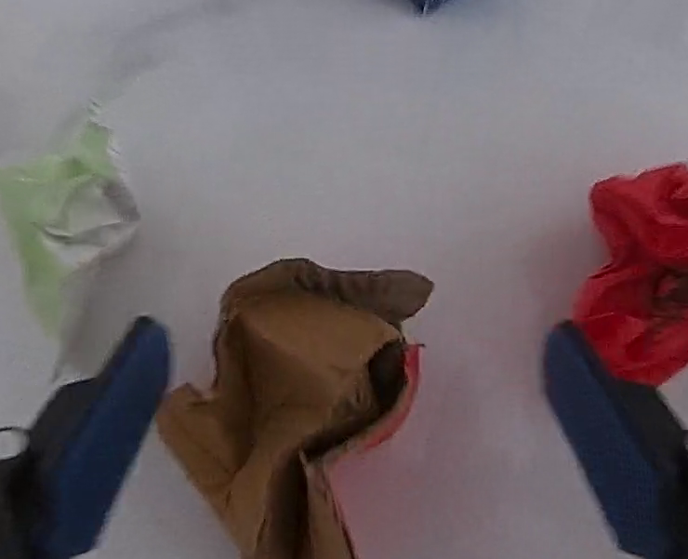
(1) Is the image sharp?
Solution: No, it's rather soft, and the gripper fingers are especially blurry.
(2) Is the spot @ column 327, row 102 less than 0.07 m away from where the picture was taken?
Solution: No.
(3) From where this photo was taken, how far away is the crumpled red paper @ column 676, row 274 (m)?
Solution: 0.130
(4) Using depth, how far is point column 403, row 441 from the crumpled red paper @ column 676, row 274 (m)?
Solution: 0.084
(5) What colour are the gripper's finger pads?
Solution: Dark blue
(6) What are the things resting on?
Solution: A plain white surface
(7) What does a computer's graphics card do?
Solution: It processes and produces the images shown on a display.
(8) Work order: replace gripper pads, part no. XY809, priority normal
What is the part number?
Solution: XY809
